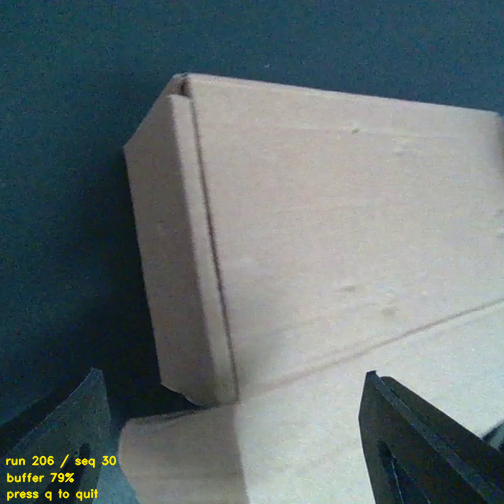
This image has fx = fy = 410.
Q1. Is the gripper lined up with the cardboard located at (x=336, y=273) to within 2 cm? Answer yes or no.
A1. No.

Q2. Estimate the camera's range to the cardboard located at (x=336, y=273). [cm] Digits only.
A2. 13.5

